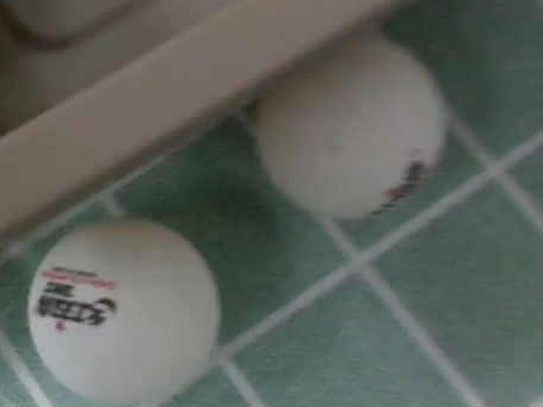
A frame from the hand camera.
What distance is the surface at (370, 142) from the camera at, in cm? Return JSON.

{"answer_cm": 24.3}

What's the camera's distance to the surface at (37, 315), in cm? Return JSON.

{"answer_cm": 22.5}

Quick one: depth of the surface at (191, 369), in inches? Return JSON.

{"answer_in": 9.2}

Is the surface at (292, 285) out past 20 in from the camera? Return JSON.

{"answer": false}

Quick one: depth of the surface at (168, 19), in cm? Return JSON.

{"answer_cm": 28.6}

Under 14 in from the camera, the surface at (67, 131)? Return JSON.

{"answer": true}

